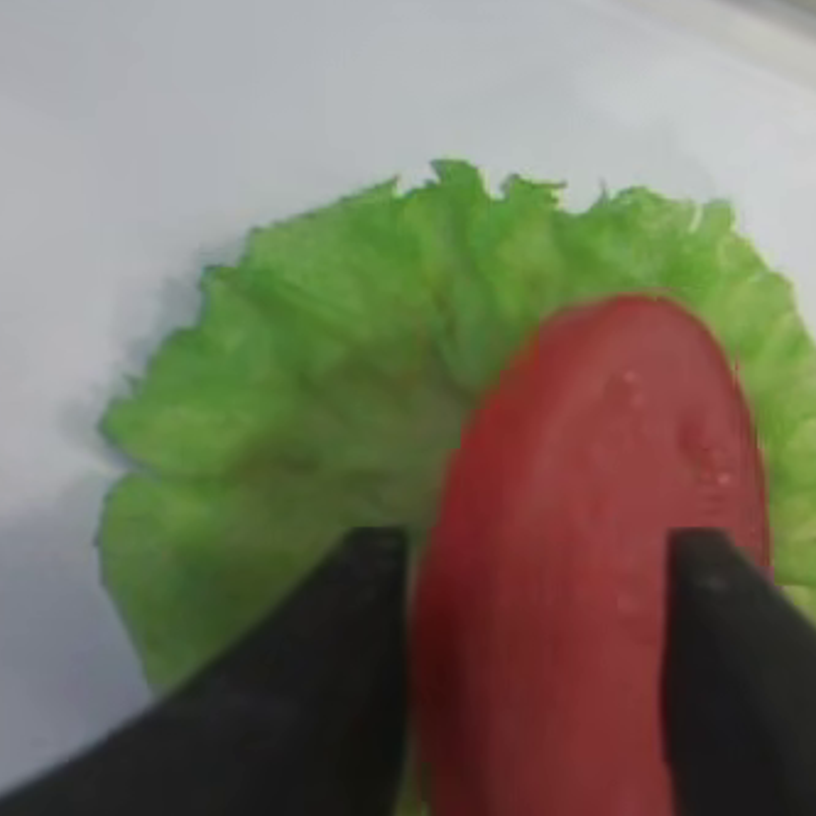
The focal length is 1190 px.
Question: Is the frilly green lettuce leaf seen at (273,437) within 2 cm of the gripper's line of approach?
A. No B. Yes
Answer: A. No

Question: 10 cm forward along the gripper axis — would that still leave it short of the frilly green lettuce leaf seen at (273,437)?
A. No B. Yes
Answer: A. No

